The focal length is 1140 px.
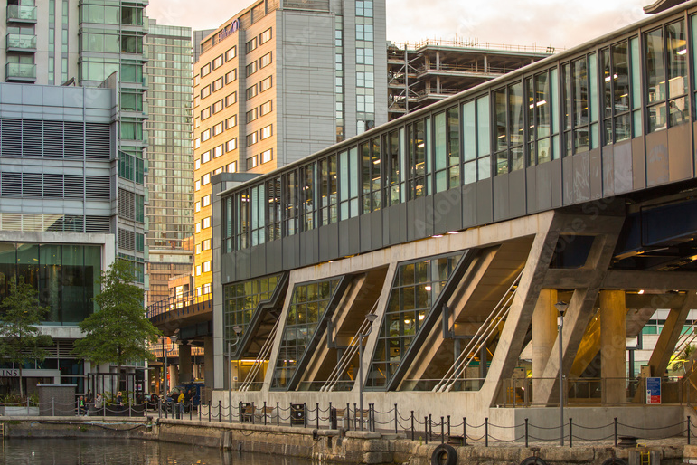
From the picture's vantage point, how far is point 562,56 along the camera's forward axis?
3659 cm

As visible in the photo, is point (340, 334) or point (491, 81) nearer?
point (491, 81)

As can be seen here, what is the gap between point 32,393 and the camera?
2713 inches

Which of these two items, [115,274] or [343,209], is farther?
[115,274]

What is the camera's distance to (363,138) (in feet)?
160

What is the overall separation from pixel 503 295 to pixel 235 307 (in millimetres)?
24978

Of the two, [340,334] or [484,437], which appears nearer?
[484,437]

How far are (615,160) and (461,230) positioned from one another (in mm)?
8573

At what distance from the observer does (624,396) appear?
37048mm

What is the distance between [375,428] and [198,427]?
33.9ft

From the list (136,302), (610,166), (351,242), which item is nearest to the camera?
(610,166)

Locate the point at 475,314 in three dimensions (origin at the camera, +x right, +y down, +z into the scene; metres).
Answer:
(4.65, 2.98, 41.69)

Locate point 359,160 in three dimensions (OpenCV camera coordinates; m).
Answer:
(0.47, -3.10, 49.26)

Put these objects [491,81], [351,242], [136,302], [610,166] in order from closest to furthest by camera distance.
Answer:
1. [610,166]
2. [491,81]
3. [351,242]
4. [136,302]

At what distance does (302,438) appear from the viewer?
39665 mm

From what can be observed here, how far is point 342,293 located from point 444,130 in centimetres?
1136

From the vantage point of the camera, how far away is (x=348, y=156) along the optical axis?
50264 millimetres

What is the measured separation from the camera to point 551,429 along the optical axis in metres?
35.3

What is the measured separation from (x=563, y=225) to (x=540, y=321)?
14.5ft

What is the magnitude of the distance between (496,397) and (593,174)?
803 centimetres

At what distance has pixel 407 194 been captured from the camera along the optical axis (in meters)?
44.9

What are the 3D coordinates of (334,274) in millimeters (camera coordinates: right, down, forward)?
(-605, 1880, 51213)

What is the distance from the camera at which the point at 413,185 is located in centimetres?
4451
